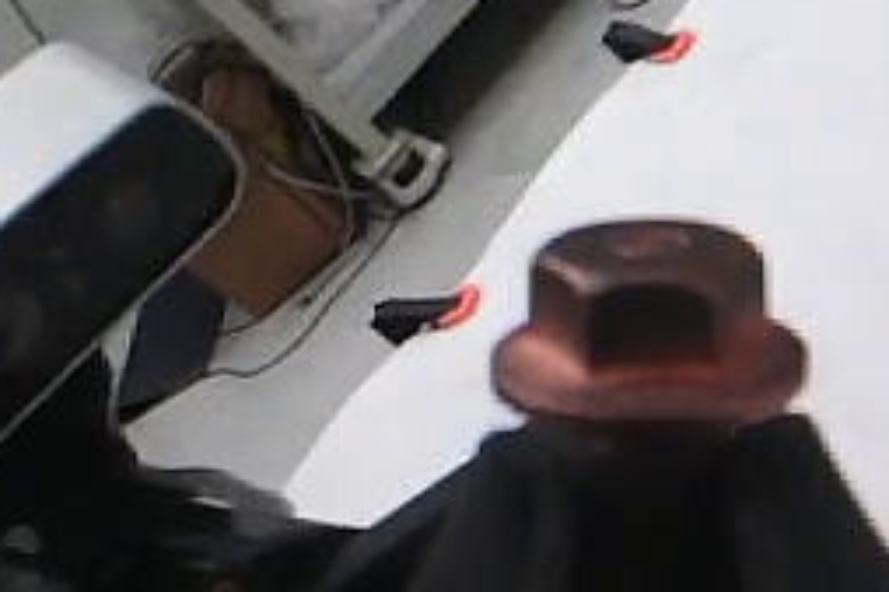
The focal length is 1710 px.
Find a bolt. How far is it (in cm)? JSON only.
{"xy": [649, 327], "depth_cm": 10.3}
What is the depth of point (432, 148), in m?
2.67
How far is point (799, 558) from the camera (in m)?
0.10
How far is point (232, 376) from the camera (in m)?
2.59
